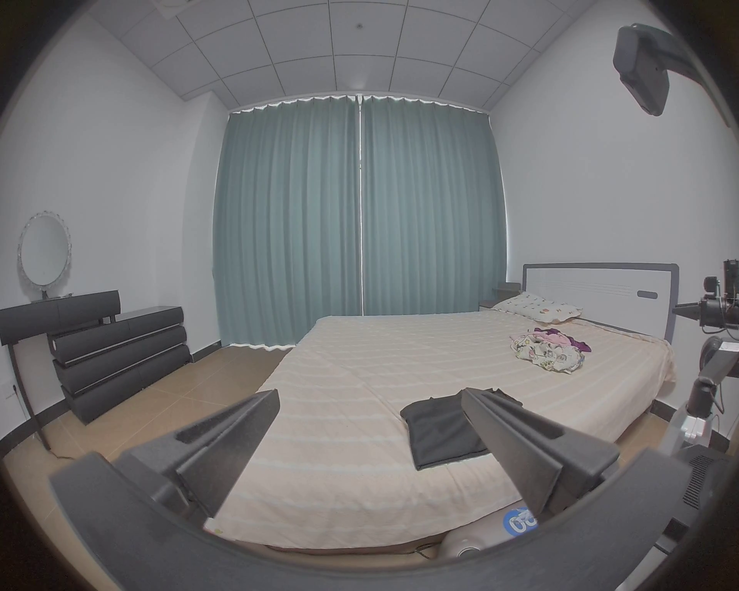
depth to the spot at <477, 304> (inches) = 83.1
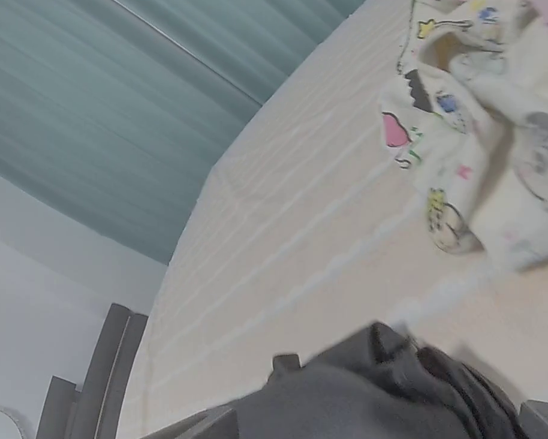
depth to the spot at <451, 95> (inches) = 5.2
